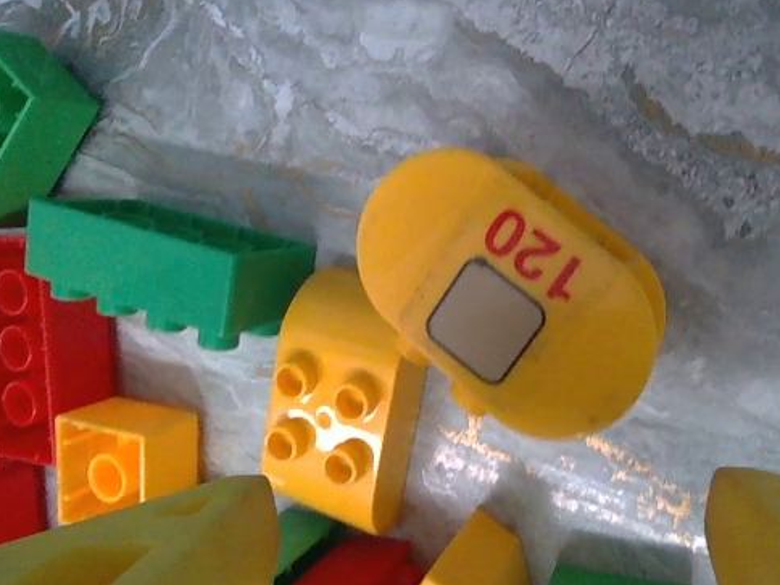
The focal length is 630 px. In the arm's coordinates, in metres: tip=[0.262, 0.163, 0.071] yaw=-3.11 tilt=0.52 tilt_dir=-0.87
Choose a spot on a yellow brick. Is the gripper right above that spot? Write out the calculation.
Yellow brick: pixel (342, 418)
Where the gripper would land: (536, 449)
Offset right in the picture ≈ -0.047 m
Offset up in the picture ≈ -0.001 m
Picture right, in the arm's axes = (cos(yaw), sin(yaw)) = (cos(-3.11), sin(-3.11)) = (-1.000, -0.032)
Picture up, in the arm's axes = (-sin(yaw), cos(yaw)) = (0.032, -1.000)
Move = offset right × picture right + offset up × picture up = -0.047 × (-1.000, -0.032) + (-0.001) × (0.032, -1.000) = (0.047, 0.003) m
Target = tip + move = (0.262, 0.163) + (0.047, 0.003) = (0.309, 0.166) m
Distance to move = √(0.047² + 0.003²) = 0.047 m
Lined up (within 0.02 m)? 0.047 ≥ 0.02, so no
